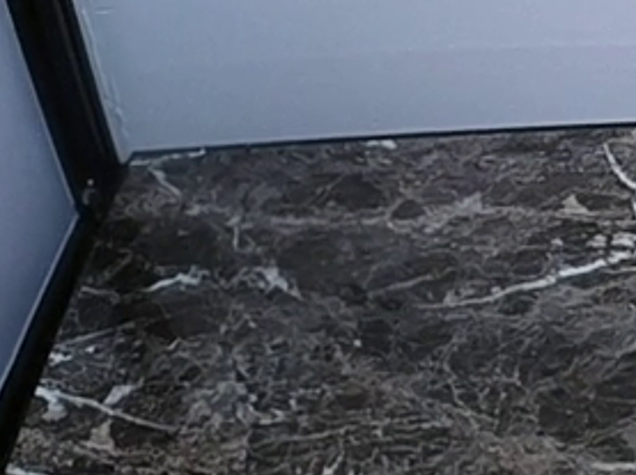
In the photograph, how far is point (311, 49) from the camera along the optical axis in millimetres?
461

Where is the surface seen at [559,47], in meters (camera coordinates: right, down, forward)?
(0.144, -0.112, 0.446)

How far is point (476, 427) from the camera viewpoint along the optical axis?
0.956 ft

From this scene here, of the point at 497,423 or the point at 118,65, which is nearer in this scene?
the point at 497,423

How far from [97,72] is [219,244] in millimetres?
162

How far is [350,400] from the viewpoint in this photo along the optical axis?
0.310 meters

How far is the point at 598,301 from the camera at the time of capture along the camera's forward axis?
0.333m

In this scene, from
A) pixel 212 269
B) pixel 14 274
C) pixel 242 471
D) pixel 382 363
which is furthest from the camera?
pixel 14 274

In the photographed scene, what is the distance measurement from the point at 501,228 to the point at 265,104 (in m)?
0.180

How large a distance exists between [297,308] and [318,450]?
3.15 inches

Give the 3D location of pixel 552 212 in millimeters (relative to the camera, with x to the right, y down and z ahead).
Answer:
(118, -12, 386)

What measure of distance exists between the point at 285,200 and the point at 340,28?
0.113 metres

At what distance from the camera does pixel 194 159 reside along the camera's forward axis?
46.3 cm

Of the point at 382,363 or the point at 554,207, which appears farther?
the point at 554,207

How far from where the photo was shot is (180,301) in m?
0.367

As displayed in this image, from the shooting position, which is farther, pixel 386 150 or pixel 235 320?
pixel 386 150

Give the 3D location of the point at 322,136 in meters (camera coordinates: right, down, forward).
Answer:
(0.003, -0.064, 0.494)

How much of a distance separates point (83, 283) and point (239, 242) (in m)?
0.082

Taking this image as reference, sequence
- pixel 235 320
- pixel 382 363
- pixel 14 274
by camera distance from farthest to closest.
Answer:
pixel 14 274 > pixel 235 320 > pixel 382 363

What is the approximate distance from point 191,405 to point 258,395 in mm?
28

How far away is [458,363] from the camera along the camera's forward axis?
1.042ft

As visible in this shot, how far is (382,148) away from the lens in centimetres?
44.8

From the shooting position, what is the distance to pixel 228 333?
1.138 feet
